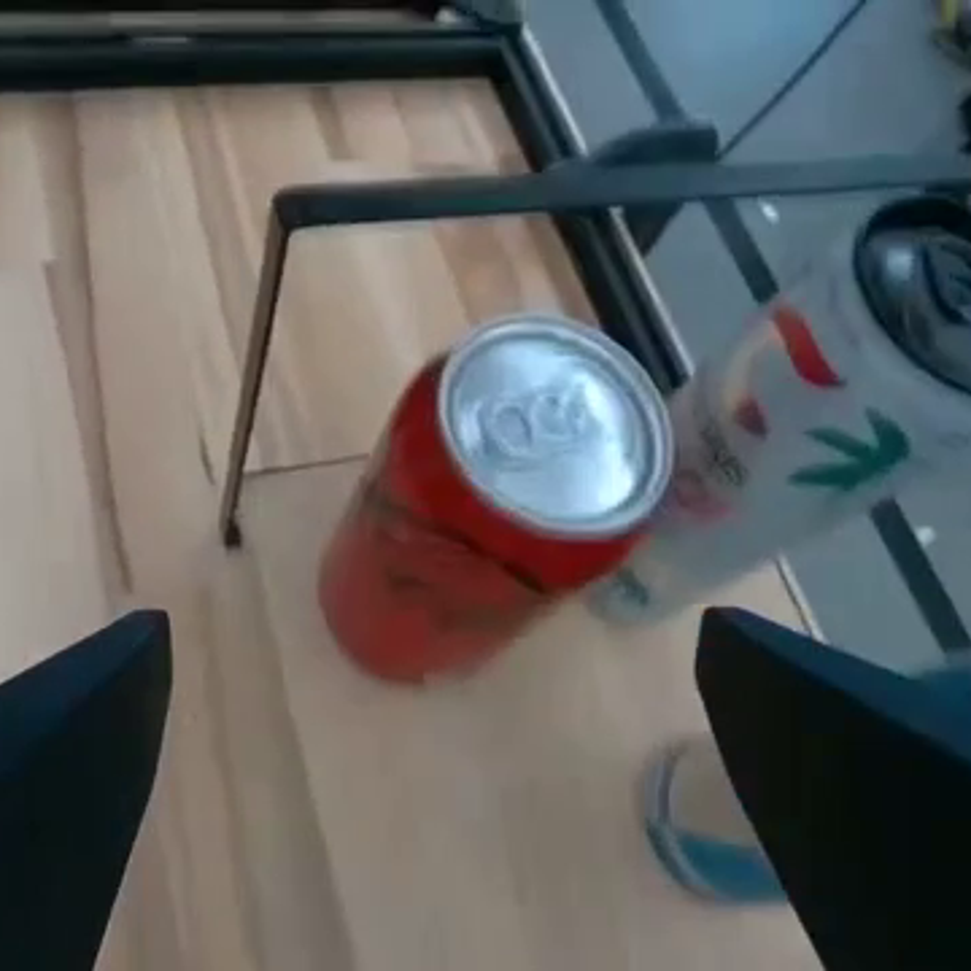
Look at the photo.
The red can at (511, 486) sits 3.1 in from the gripper's fingertips.
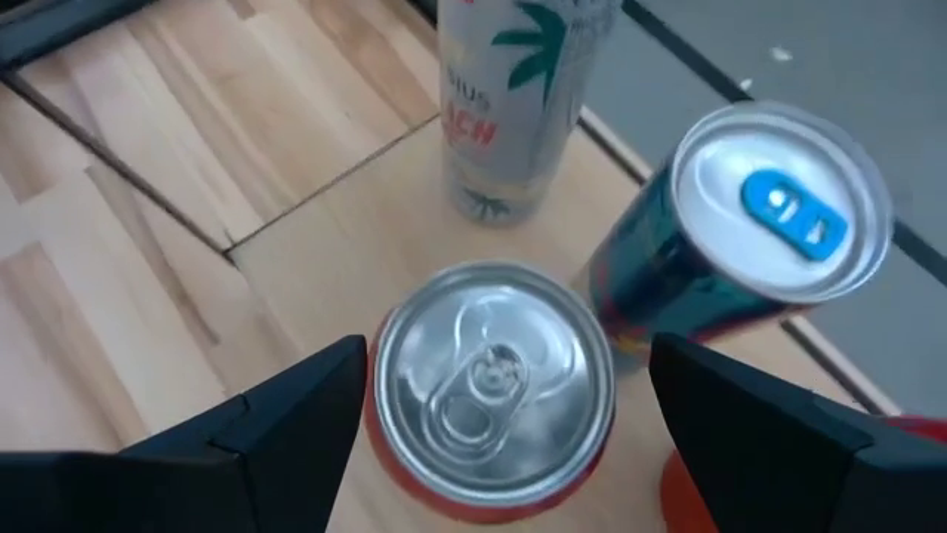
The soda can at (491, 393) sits 0.4 in from the gripper's fingertips.
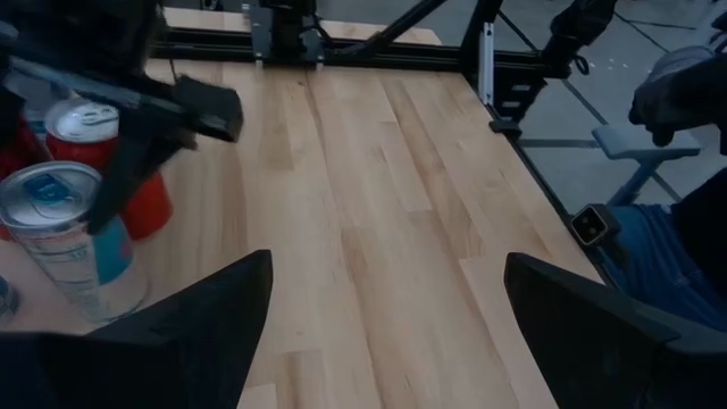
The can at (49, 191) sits 8.7 in from the gripper's fingertips.
